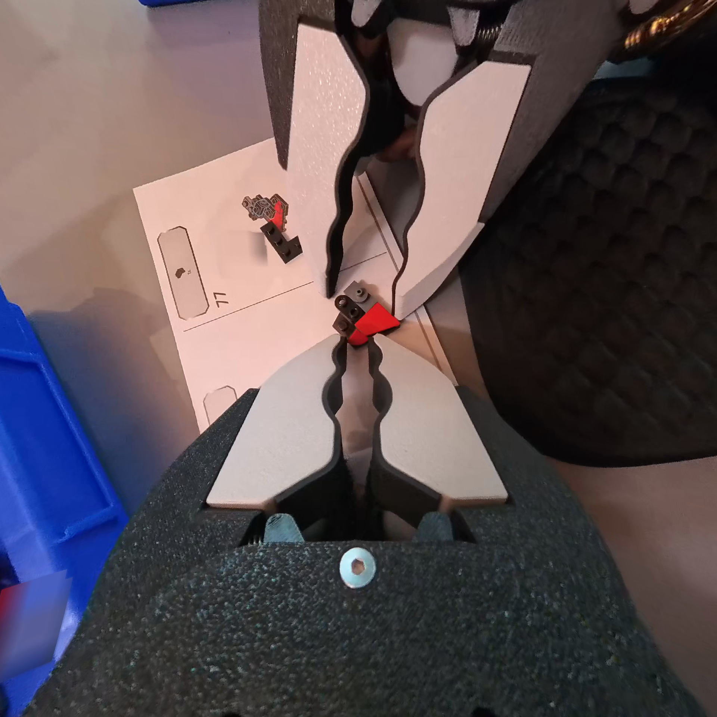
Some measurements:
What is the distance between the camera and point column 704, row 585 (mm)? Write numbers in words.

one hundred twenty-five millimetres

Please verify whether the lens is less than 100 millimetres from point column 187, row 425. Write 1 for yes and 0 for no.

0

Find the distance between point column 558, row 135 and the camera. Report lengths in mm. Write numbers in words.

one hundred forty-two millimetres

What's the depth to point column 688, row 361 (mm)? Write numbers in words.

one hundred twenty-three millimetres

